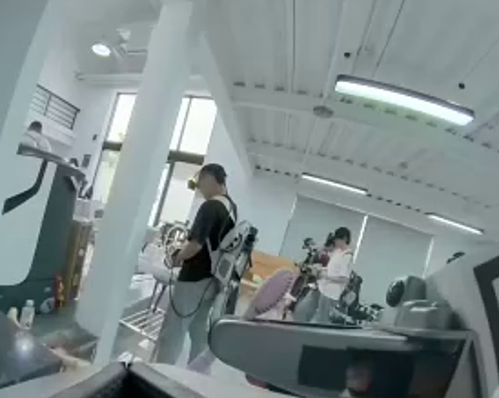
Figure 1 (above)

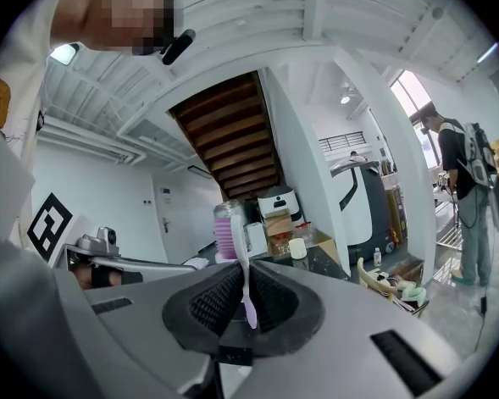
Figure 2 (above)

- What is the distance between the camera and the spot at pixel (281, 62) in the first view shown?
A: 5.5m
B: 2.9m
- B: 2.9m
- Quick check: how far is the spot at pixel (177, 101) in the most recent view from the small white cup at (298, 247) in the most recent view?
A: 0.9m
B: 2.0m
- B: 2.0m
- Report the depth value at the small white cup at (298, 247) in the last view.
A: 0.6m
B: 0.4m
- A: 0.6m
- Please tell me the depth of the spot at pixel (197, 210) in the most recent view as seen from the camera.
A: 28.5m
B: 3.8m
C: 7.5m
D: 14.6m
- B: 3.8m
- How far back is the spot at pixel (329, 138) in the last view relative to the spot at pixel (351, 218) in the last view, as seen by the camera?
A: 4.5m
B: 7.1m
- A: 4.5m
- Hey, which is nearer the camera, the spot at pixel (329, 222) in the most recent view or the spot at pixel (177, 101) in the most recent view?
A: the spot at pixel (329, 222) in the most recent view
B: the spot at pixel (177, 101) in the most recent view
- A: the spot at pixel (329, 222) in the most recent view
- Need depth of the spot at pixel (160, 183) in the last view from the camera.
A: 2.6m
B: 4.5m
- A: 2.6m
